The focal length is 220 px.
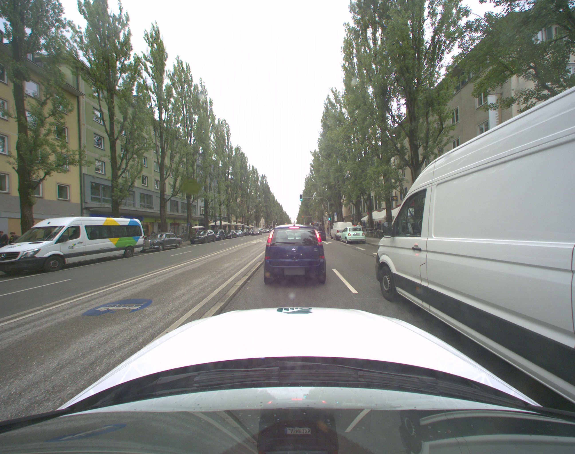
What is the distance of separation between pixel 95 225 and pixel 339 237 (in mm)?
19105

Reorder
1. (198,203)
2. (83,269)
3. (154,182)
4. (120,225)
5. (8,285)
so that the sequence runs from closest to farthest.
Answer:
(8,285), (83,269), (120,225), (154,182), (198,203)

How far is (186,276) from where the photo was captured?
21.0 ft

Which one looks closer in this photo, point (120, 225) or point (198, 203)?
point (120, 225)

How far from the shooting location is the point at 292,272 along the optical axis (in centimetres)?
539

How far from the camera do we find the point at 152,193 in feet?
110

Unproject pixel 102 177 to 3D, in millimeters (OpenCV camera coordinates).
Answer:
(-22068, -5602, 25137)

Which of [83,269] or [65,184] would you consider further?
[65,184]

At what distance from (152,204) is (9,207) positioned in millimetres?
16806

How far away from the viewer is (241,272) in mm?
6865

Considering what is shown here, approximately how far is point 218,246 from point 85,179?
16.9 meters

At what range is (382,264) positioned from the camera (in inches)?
190

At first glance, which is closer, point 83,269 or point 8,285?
point 8,285

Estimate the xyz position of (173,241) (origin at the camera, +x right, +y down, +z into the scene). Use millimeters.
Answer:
(-10583, 1423, 19269)

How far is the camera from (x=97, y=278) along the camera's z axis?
7.57 metres

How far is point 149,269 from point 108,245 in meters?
6.32

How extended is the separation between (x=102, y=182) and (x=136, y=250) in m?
16.5

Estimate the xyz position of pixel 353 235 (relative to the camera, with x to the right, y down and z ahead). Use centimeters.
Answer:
(530, 78, 1828)

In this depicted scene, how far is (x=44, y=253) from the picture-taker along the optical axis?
933 centimetres

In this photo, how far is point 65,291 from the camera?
582 cm

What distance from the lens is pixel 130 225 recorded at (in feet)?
47.2

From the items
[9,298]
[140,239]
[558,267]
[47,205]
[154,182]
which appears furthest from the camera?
[154,182]

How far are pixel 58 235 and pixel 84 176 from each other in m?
17.9
